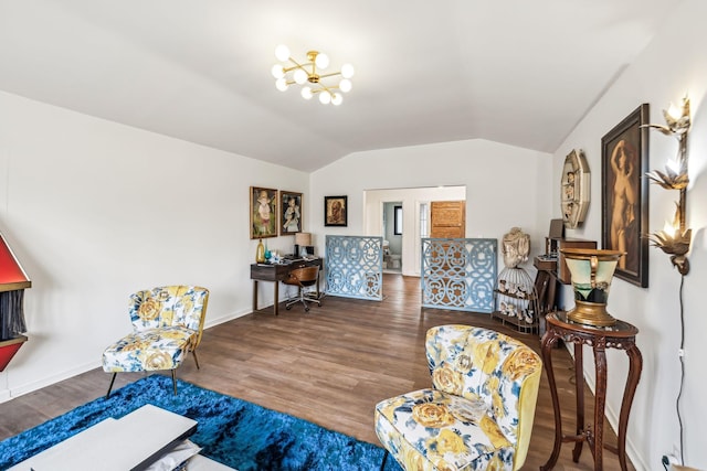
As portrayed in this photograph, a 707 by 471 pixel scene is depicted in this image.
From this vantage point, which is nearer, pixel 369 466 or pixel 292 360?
pixel 369 466

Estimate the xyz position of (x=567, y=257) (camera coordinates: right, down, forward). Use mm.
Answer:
(1101, 114, 1598)

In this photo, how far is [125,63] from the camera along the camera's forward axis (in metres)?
2.46

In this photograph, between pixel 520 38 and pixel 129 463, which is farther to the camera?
pixel 520 38

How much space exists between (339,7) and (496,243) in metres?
4.08

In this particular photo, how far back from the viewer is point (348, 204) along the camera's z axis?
19.8ft

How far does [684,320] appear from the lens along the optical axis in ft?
4.58

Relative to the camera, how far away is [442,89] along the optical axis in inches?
120

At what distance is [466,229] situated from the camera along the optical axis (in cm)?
511

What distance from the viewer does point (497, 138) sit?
4.58m

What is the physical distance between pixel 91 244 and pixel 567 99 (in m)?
4.54

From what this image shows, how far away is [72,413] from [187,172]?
8.76 feet

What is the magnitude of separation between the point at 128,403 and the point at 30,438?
20.8 inches

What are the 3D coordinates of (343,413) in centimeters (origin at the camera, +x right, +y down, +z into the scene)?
(-8, 134, 233)

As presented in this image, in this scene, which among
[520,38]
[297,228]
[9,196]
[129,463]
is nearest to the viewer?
[129,463]

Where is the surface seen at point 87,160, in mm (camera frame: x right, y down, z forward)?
(-2542, -719, 2967)

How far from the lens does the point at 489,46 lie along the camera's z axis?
2.14m

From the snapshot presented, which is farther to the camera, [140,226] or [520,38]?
[140,226]

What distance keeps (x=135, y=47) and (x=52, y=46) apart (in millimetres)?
499

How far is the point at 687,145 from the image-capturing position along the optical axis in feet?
4.52

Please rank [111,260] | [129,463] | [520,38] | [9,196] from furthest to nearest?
[111,260], [9,196], [520,38], [129,463]

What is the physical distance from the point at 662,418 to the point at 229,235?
462 centimetres

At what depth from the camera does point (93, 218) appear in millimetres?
3010
